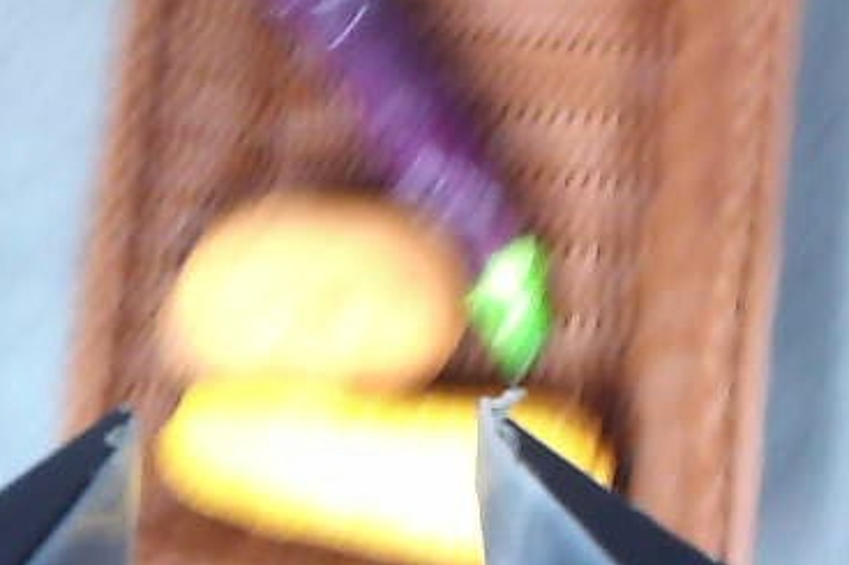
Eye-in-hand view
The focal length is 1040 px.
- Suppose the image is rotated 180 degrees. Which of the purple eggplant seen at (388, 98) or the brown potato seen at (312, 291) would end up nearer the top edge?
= the brown potato
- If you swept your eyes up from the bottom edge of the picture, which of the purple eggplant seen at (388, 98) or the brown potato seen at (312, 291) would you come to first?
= the brown potato
